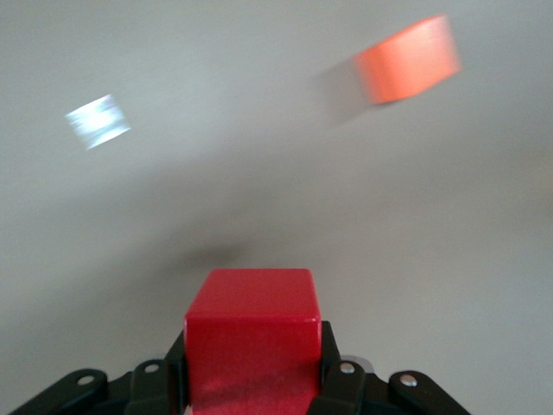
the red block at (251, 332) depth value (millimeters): 120
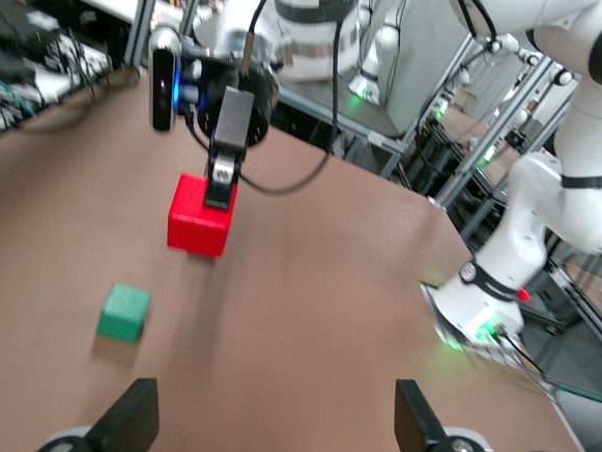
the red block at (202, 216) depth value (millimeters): 392
